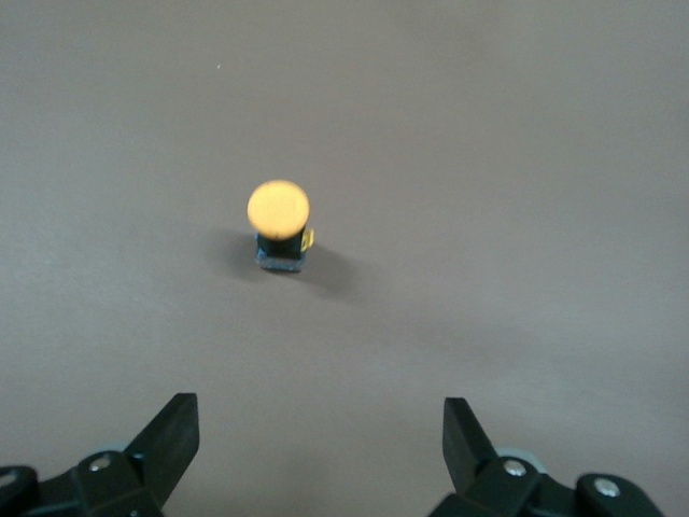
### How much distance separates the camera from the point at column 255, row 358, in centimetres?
It's 29.4 cm away.

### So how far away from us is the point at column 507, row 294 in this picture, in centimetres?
The point at column 507, row 294 sits about 32.7 cm away.

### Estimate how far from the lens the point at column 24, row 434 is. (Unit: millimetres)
I'd estimate 264 mm.

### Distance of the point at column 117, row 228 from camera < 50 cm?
yes

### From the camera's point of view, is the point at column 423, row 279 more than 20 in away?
no

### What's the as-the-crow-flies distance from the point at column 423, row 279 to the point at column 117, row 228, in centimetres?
23.9 cm

